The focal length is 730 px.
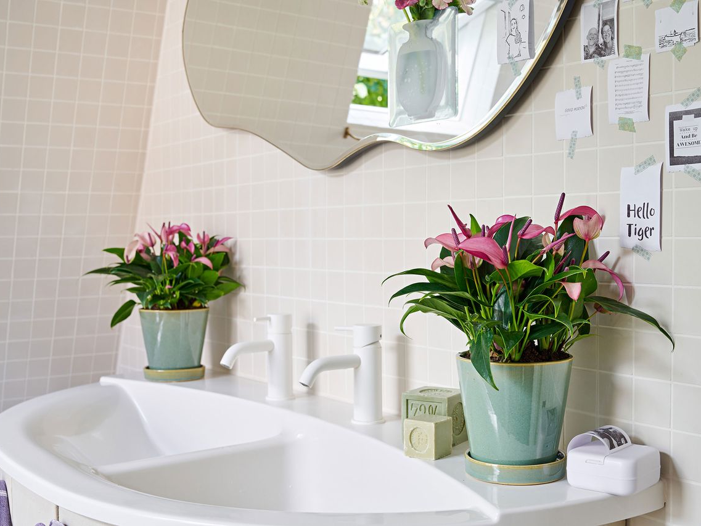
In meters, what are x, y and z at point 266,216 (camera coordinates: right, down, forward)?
(-0.19, -0.11, 1.66)

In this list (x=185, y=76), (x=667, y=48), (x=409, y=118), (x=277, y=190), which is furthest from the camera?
(x=185, y=76)

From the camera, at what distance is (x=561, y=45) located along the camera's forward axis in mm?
1035

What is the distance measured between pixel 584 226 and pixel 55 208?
5.21ft

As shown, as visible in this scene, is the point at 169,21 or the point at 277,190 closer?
the point at 277,190

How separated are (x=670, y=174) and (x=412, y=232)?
0.48 m

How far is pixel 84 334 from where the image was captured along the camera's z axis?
2164 millimetres

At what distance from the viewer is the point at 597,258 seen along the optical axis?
1.01 metres

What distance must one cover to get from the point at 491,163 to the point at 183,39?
3.45 ft

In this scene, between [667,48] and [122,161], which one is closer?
[667,48]

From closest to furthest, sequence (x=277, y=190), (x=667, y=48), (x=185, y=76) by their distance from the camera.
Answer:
(x=667, y=48) → (x=277, y=190) → (x=185, y=76)

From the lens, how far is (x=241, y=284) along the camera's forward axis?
174 centimetres

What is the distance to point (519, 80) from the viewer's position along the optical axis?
1.06 m

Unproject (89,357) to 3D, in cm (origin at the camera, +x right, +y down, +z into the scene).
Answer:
(-78, 28, 219)

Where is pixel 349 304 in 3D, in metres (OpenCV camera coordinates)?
(0.00, 0.08, 1.44)

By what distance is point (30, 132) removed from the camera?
196cm

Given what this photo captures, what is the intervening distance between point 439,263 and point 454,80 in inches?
13.3

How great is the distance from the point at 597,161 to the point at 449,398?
41cm

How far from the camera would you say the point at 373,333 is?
1.29 metres

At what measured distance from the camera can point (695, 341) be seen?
2.97 feet

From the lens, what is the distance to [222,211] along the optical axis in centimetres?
181

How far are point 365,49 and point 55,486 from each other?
2.87 feet
